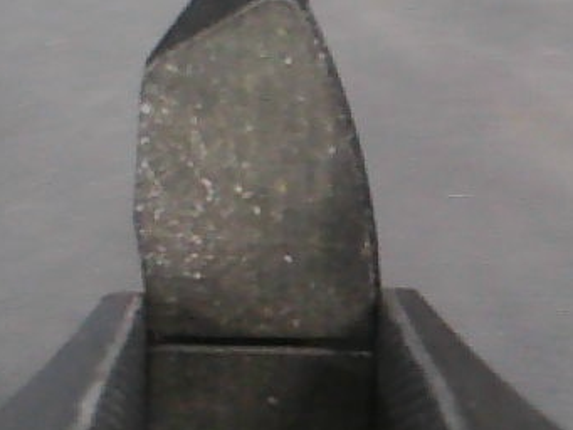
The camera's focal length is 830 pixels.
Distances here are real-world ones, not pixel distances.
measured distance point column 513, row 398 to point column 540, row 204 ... 371 mm.
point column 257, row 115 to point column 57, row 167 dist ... 406 mm.
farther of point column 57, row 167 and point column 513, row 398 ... Point column 57, row 167.
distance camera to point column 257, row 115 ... 119 mm.
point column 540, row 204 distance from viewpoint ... 447 mm.
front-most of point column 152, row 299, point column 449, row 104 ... Point column 152, row 299.
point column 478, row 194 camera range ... 455 mm.
